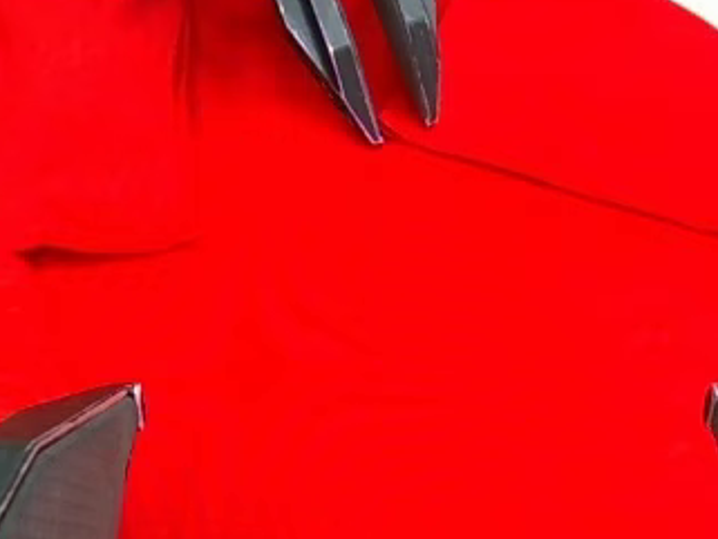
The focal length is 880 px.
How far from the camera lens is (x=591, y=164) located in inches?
9.96

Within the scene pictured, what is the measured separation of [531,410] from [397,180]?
7.9cm

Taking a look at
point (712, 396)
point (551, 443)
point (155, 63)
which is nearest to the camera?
point (712, 396)

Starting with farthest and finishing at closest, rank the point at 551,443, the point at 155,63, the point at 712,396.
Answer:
the point at 155,63 → the point at 551,443 → the point at 712,396

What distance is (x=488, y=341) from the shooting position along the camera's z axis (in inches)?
8.72

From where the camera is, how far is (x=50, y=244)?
23.0cm

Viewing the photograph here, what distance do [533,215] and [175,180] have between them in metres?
0.099

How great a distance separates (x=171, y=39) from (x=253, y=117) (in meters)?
0.041

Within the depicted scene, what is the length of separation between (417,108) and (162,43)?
0.270ft

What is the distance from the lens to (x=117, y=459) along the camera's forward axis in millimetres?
98

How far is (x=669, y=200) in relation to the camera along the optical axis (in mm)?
247

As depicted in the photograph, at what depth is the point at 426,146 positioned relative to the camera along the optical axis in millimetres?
257

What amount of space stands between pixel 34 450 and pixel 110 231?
0.166m

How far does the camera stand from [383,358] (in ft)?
0.711

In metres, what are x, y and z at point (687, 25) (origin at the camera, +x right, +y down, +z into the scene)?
(0.105, -0.078, 0.281)

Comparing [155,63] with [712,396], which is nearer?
[712,396]

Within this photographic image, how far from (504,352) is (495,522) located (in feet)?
0.149

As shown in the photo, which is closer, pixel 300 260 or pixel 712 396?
pixel 712 396

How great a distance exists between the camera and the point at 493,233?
242mm

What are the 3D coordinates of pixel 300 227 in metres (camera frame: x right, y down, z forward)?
(-0.015, -0.011, 0.240)

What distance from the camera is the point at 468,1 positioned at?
28.4cm

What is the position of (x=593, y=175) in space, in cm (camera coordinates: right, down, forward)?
(6.7, -2.7, 25.1)

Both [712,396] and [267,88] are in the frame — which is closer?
[712,396]
